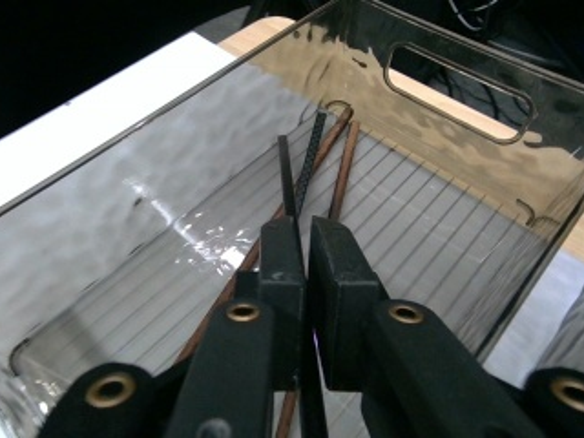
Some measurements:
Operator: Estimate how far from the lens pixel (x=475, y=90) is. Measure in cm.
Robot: I'd estimate 125.1 centimetres.
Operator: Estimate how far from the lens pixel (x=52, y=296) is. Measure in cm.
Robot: I'd estimate 18.2 centimetres.
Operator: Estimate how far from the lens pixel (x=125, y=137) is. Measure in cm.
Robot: I'd estimate 16.4 centimetres.
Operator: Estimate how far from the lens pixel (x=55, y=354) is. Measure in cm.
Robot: I'd estimate 18.2 centimetres.
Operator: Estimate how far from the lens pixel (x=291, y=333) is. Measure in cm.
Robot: I'd estimate 7.7 centimetres.
